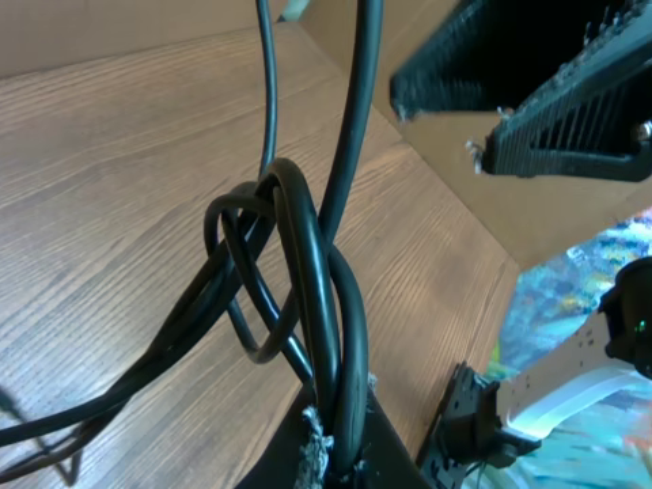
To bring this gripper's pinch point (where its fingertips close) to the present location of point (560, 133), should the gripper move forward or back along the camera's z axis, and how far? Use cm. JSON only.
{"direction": "forward", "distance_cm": 4.7}

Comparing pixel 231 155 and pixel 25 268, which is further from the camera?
pixel 231 155

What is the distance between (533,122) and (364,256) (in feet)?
2.092

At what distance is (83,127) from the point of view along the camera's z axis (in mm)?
597

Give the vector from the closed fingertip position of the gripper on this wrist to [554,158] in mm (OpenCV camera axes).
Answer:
(76, -63, 52)

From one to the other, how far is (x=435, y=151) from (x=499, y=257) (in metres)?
0.289

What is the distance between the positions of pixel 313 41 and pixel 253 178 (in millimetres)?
494

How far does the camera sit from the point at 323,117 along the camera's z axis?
90.8cm

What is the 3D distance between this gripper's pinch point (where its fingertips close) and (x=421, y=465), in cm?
58.1

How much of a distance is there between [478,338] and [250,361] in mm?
471

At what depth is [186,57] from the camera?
0.772 metres

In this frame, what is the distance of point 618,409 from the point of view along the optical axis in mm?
1108

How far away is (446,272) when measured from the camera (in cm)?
87.5

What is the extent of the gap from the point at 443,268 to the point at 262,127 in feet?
1.446

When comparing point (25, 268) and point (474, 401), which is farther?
point (474, 401)

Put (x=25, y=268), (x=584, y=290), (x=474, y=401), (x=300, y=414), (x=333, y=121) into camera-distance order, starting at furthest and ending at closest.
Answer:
1. (x=584, y=290)
2. (x=333, y=121)
3. (x=474, y=401)
4. (x=25, y=268)
5. (x=300, y=414)

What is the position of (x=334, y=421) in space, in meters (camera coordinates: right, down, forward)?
(0.002, 0.031, 0.076)

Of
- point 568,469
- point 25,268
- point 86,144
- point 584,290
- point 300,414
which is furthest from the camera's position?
point 568,469

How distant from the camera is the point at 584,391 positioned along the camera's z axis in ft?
1.321

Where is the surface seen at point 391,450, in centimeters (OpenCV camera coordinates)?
(1.0, 3.0, 6.4)

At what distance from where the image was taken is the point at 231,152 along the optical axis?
2.356 feet

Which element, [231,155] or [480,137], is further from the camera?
[480,137]

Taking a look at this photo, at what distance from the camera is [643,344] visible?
0.327 meters

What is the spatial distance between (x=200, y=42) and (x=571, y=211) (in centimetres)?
82.2

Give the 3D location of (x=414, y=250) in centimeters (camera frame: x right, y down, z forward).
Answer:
(17.4, 1.2, 85.4)

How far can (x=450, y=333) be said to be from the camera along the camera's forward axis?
790 millimetres

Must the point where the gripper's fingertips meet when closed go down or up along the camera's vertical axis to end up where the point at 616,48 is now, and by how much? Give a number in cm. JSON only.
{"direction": "up", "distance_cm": 9.4}
